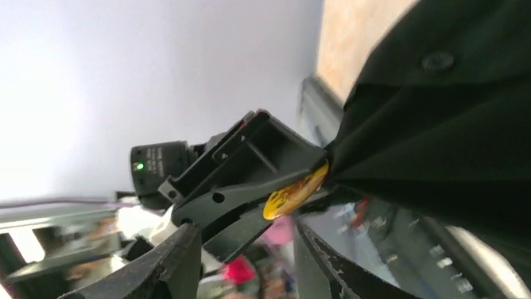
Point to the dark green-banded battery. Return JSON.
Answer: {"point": null}
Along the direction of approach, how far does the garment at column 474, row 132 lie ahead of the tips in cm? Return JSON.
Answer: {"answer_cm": 2.5}
